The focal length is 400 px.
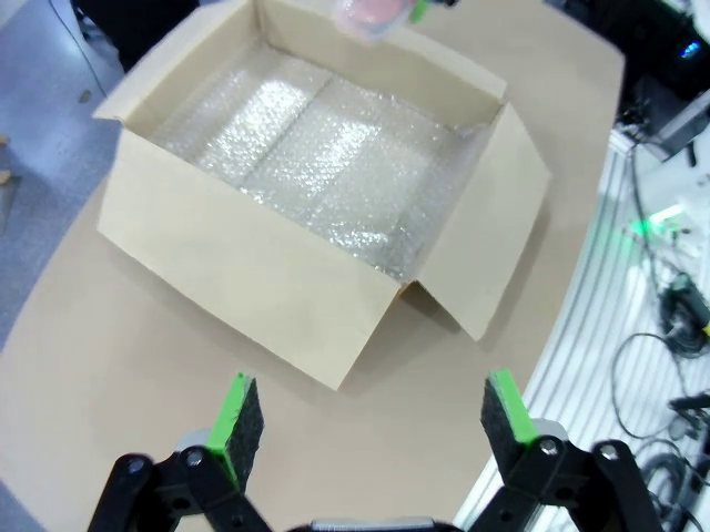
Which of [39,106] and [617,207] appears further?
[39,106]

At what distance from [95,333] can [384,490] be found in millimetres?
376

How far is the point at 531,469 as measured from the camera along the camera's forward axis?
0.303 feet

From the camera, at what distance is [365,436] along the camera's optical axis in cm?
40.3

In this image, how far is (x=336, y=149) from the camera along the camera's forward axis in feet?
1.570

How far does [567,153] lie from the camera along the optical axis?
20.37 inches

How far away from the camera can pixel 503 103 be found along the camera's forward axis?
0.418 m

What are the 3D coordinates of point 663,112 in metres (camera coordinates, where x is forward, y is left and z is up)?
(1.707, -1.798, 0.928)

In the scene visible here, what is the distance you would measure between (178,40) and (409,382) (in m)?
0.506

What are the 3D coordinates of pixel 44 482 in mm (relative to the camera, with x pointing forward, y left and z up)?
(348, 393, -267)

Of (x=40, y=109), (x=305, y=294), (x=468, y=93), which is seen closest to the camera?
(x=305, y=294)

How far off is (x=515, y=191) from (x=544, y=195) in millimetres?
112

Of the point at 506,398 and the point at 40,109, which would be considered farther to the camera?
the point at 40,109

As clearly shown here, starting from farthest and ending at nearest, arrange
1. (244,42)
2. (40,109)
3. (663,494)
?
(40,109) → (663,494) → (244,42)

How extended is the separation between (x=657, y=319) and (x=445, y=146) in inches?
21.86

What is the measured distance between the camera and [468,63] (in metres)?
0.461

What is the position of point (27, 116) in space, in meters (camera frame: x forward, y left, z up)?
(1.503, 1.737, 0.824)

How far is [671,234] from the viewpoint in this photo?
632 millimetres

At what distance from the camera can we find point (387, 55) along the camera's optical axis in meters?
0.443

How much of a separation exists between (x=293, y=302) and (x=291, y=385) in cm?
10.1

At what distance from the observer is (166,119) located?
439mm

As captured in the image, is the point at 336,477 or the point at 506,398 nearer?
the point at 506,398

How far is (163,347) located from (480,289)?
0.346 m
